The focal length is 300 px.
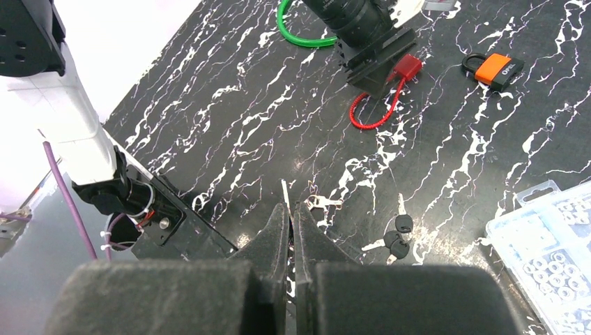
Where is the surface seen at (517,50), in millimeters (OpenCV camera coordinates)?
(321, -173, 432)

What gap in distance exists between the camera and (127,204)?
492 millimetres

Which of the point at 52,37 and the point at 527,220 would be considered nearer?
the point at 52,37

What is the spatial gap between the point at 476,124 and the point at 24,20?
49.8cm

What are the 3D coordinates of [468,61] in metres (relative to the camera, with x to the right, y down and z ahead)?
(0.260, -0.164, 0.450)

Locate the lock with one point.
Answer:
(404,68)

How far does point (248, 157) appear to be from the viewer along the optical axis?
1.724 ft

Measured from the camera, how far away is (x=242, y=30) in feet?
2.144

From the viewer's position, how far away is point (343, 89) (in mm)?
509

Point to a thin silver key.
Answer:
[284,192]

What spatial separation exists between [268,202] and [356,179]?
0.466 ft

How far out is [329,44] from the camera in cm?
55.2

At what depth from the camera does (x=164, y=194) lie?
1.821ft

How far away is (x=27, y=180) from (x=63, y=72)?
564 mm

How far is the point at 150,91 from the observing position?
687mm

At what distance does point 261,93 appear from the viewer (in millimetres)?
569

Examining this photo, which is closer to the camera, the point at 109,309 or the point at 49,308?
the point at 109,309

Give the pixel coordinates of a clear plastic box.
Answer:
(550, 237)

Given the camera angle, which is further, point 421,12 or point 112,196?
point 421,12

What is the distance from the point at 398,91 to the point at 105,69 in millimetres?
653
